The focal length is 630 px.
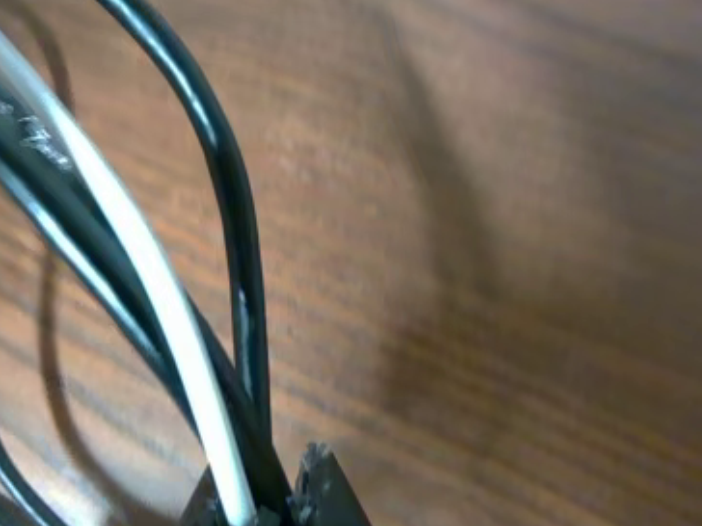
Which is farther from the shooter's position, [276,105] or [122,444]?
[276,105]

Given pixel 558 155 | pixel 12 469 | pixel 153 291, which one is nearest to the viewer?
pixel 153 291

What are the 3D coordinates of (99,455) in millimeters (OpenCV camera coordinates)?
(-66, 51, 154)

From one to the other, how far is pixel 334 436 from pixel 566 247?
0.078 metres

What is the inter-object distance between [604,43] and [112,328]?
158 mm

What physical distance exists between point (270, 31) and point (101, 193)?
0.127 metres

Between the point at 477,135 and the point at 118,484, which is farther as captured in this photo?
the point at 477,135

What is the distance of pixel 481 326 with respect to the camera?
167 millimetres

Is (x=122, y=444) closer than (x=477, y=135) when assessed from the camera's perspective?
Yes

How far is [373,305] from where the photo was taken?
167mm

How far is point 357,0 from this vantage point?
18.9 cm

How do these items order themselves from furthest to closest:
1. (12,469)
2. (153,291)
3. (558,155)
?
(558,155)
(12,469)
(153,291)

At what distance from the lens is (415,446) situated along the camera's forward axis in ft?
0.522

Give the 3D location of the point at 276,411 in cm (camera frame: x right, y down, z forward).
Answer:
(-1.9, 3.8, 15.9)

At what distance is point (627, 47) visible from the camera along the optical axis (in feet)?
0.617

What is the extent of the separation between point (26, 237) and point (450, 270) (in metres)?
0.118

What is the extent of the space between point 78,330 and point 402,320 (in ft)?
0.286

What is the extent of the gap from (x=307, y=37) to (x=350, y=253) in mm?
66

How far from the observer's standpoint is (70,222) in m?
0.072

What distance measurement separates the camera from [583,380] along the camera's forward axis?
0.165 m

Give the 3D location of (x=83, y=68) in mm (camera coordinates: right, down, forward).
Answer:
(-80, -59, 180)

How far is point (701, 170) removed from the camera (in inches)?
7.09

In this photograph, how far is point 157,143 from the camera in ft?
0.576
